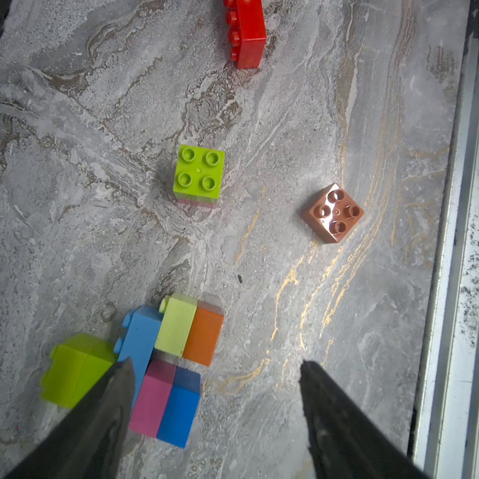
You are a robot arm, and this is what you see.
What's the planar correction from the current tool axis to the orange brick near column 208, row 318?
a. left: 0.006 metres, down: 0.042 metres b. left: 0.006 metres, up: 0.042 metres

a

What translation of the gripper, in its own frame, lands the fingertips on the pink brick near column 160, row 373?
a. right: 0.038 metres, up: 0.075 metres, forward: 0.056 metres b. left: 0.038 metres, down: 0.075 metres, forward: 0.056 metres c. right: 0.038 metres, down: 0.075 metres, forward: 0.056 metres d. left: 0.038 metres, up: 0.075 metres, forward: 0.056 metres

b

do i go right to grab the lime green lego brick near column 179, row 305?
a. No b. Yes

a

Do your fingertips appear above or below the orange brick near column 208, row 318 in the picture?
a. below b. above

a

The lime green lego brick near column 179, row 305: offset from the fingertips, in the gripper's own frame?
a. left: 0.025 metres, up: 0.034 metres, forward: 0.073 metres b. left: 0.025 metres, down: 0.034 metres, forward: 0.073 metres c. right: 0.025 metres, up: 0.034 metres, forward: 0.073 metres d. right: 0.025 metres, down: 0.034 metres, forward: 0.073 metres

b

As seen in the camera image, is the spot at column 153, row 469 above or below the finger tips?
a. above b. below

b

